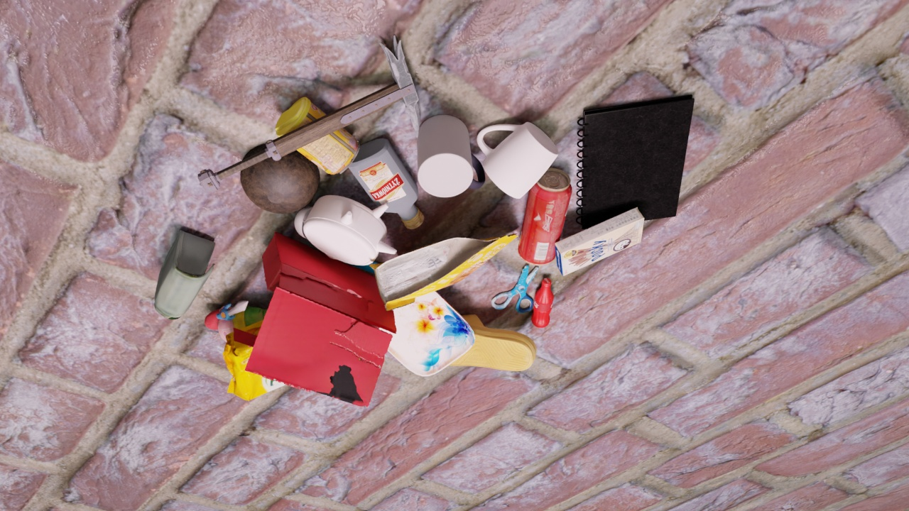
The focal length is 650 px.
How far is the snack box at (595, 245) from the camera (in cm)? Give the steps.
Edge pixels: (556, 258), (645, 220)
True size ~ 16.2 cm
Size in the image = sqrt((645 - 556)**2 + (258 - 220)**2) = 97 px
Distance = focal length * true size / size in the image = 650 * 16.2 / 97 = 108.6 cm
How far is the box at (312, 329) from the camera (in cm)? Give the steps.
Edge pixels: (265, 282), (395, 327)
True size ~ 21.8 cm
Size in the image = sqrt((395 - 265)**2 + (327 - 282)**2) = 138 px
Distance = focal length * true size / size in the image = 650 * 21.8 / 138 = 102.7 cm
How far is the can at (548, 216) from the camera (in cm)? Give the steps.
Edge pixels: (555, 167), (533, 264)
True size ~ 16.2 cm
Size in the image = sqrt((555 - 533)**2 + (264 - 167)**2) = 99 px
Distance = focal length * true size / size in the image = 650 * 16.2 / 99 = 106.4 cm
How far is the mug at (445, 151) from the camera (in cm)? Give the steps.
Edge pixels: (446, 114), (446, 198)
True size ~ 12.2 cm
Size in the image = 198 - 114 = 84 px
Distance = focal length * true size / size in the image = 650 * 12.2 / 84 = 94.4 cm
